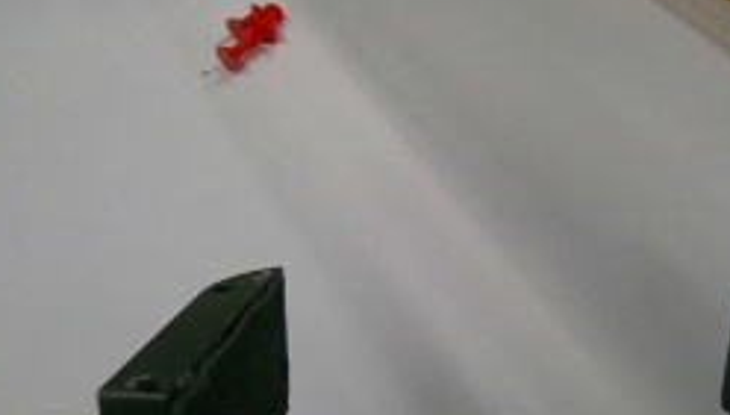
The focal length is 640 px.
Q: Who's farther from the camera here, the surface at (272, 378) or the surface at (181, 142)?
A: The more distant is the surface at (181, 142).
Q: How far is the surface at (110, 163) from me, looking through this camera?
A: Depth: 21.9 centimetres.
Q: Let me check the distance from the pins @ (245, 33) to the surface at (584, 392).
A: ~16.7 centimetres
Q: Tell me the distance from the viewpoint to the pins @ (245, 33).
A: Approximately 23.6 centimetres.
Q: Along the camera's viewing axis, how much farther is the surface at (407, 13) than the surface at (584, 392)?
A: Just about 9.2 centimetres.
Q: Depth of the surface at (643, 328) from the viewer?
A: About 15.0 centimetres.
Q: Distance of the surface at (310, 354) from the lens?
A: Around 16.5 centimetres.
